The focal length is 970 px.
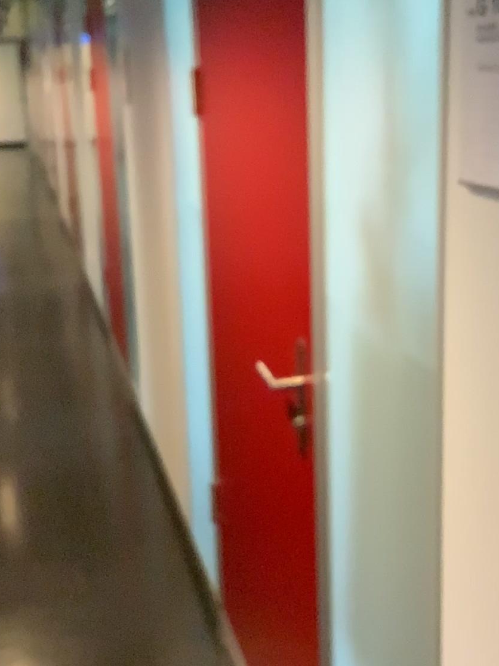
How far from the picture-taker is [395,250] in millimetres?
1278

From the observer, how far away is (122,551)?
11.2 ft

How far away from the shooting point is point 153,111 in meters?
3.09

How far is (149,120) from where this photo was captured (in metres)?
3.15

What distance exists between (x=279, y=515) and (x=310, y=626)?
0.80 feet

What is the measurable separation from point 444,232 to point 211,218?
1322 mm

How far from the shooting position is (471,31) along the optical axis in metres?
0.98

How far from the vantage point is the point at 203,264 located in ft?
8.84

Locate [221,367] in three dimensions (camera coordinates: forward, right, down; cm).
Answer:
(247, -7, 9)

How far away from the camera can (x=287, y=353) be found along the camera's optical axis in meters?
1.89

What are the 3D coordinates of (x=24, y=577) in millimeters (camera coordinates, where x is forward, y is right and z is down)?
(3267, -739, 800)

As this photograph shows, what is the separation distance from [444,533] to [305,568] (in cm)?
73

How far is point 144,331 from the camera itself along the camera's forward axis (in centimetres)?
349

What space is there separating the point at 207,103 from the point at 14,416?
286cm

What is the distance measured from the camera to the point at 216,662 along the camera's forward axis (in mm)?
2759

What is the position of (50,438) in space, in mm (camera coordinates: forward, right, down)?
(4459, -896, 475)

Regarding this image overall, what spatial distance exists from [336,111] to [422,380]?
0.45 meters

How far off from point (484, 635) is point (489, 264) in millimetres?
431
